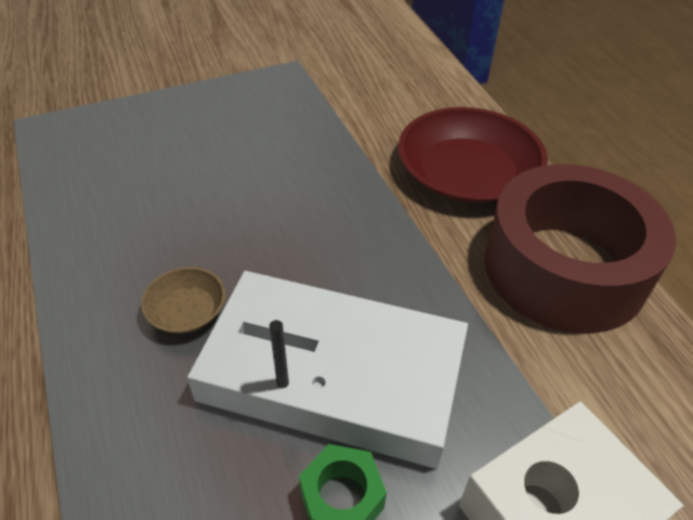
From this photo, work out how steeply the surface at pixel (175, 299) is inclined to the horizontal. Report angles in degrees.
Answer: 0 deg
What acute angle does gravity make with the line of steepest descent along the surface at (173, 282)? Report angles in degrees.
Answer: 34 deg
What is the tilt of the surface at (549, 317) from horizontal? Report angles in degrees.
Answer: 90 deg
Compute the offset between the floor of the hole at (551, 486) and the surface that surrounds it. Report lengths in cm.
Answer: 3 cm
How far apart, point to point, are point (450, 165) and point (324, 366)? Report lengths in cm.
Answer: 23 cm
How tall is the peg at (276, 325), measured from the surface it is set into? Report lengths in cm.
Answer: 5 cm
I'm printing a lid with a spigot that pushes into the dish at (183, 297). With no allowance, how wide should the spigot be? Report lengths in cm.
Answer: 5 cm
